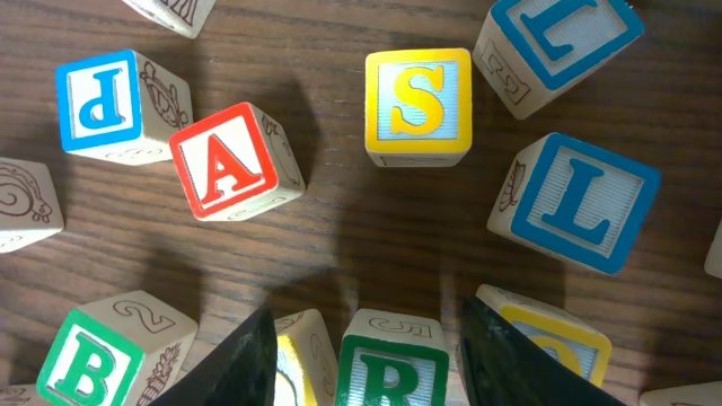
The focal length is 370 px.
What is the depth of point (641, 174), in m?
0.094
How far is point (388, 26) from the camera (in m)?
0.136
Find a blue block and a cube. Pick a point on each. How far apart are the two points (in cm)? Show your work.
Blue block: at (91, 130), depth ≈ 11.7 cm
Cube: at (420, 78), depth ≈ 10.3 cm
Gap across the image ≈ 10.4 cm
Depth gap = 11.7 - 10.3 = 1.4 cm
Straight-line distance = sqrt(gap across the image^2 + depth gap^2) = sqrt(10.4^2 + 1.4^2) = 10.5 cm
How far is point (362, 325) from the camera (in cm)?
11.4
